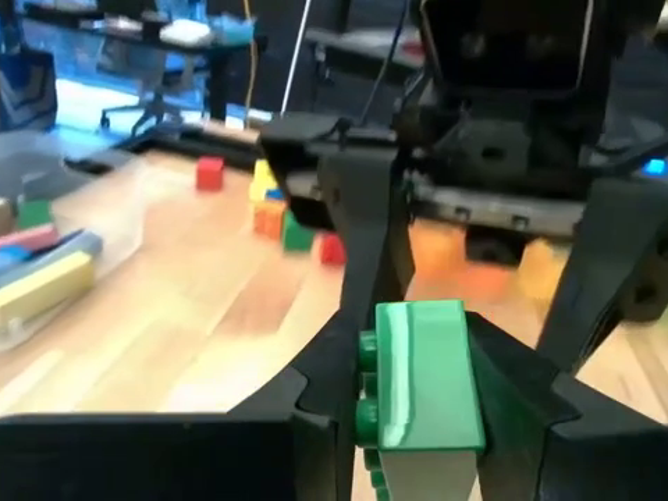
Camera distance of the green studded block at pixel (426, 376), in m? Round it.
0.09 m
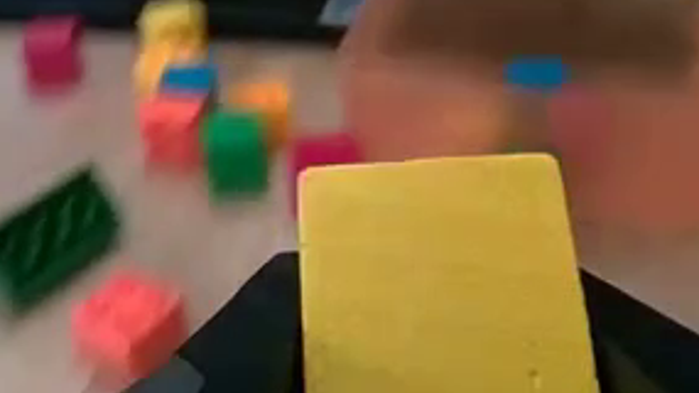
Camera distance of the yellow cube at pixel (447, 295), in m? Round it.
0.08 m
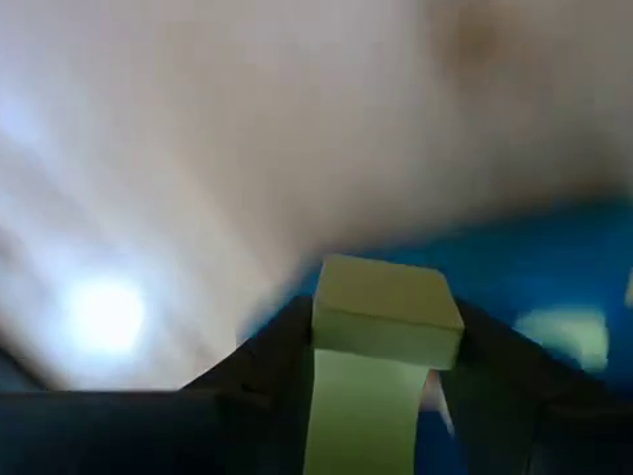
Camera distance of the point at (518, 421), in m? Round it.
0.06 m
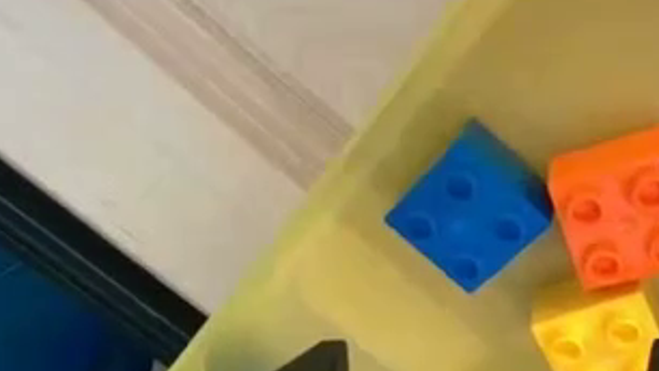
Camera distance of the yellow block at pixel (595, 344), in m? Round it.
0.17 m
